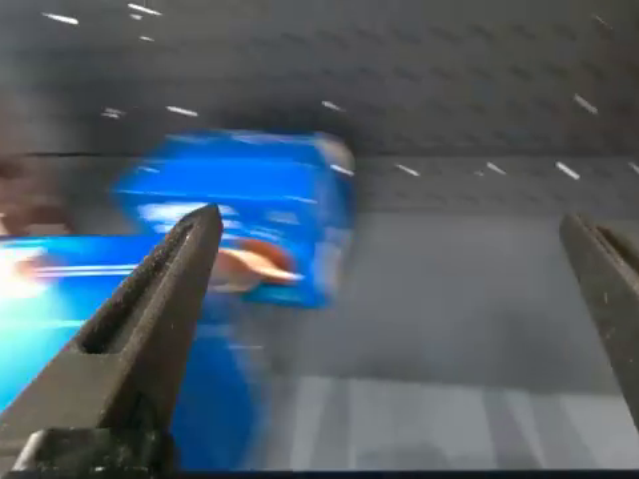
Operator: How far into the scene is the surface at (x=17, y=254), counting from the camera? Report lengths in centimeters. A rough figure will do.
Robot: about 18 cm
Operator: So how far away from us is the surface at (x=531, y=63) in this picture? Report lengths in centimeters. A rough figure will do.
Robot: about 27 cm
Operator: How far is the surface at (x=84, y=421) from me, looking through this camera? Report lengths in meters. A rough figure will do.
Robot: about 0.07 m
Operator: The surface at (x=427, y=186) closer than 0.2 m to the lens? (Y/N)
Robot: N
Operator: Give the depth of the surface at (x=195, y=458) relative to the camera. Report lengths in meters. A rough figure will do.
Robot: about 0.17 m
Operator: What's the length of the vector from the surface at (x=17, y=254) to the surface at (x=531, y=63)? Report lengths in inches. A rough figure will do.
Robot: about 12 in
